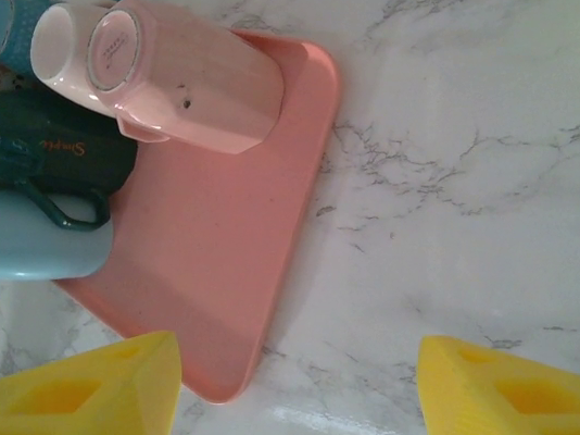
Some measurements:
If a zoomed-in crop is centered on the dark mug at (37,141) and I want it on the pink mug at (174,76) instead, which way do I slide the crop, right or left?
Right.

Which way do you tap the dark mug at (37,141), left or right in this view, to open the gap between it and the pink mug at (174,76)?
Left.

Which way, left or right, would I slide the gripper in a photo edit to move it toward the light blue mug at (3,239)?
Left.

